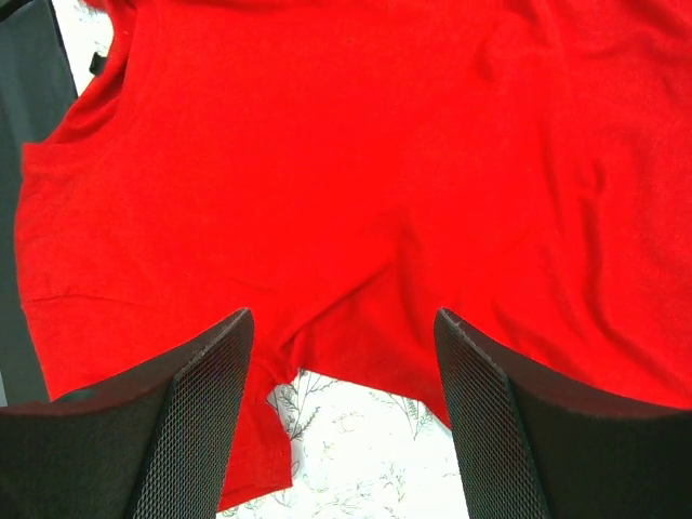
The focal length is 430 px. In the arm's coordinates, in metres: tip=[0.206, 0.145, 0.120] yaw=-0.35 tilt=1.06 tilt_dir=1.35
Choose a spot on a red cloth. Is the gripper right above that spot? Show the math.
Red cloth: at (357, 162)
Going straight down, the gripper lands at: (383, 327)
Gap right in the picture: about -0.014 m
Gap up in the picture: about 0.102 m
Picture right, in the arm's axes = (cos(yaw), sin(yaw)) = (cos(-0.35), sin(-0.35)) = (0.939, -0.343)
Picture up, in the arm's axes = (-sin(yaw), cos(yaw)) = (0.343, 0.939)
Move = gap right * picture right + gap up * picture up = -0.014 * (0.939, -0.343) + 0.102 * (0.343, 0.939) = (0.022, 0.101) m
Target = tip + move = (0.206, 0.145) + (0.022, 0.101) = (0.228, 0.246) m
Length of the move = sqrt(0.022^2 + 0.101^2) = 0.103 m
Lined up (within 0.02 m)? 0.103 >= 0.02, so no
